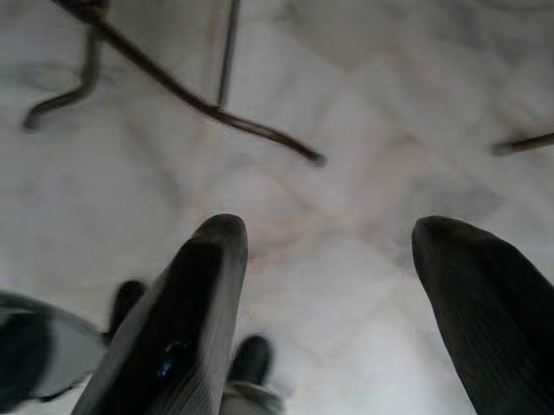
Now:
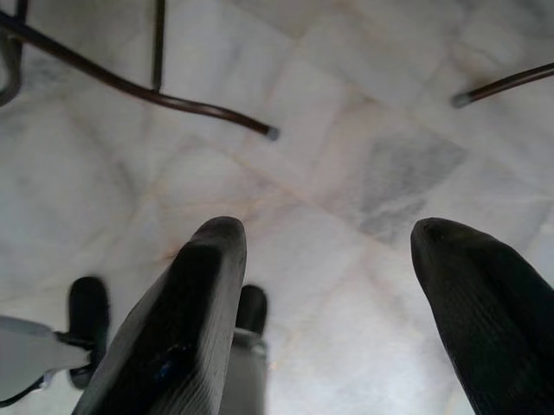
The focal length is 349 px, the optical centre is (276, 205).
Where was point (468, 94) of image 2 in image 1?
[510, 145]
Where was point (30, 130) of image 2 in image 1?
[83, 131]
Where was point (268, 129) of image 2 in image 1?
[315, 155]
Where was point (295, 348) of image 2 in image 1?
[322, 374]
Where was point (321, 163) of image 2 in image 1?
[363, 195]
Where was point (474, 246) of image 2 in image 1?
on the gripper
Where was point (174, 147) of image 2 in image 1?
[223, 163]
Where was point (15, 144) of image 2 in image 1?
[67, 142]
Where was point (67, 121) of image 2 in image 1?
[119, 126]
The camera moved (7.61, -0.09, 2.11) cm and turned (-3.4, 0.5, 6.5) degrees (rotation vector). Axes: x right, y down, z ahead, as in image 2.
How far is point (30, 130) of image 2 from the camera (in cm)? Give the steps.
Same point in image 1: (83, 131)
Lens distortion: small
Corrected for the turn = (83, 131) rotated by (3.4, -0.5, -6.5) degrees = (68, 132)
Parallax in x = 68 - 30 = 38 px
Pixels from centre = 68 - 276 = -208 px
Depth = (focal length * move right - pixels from centre * move ahead) / parallax = (349 * 7.61 - (-208) * 2.11) / 38 = (2655.89 - (-438.88)) / 38 = 3094.77 / 38 = 81.4 cm
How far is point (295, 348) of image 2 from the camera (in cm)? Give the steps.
Same point in image 1: (322, 374)
Lens distortion: small
Corrected for the turn = (322, 374) rotated by (3.4, -0.5, -6.5) degrees = (335, 343)
Parallax in x = 335 - 295 = 40 px
Pixels from centre = 335 - 276 = 59 px
Depth = (focal length * move right - pixels from centre * move ahead) / parallax = (349 * 7.61 - 59 * 2.11) / 40 = (2655.89 - 124.49) / 40 = 2531.4 / 40 = 63.3 cm
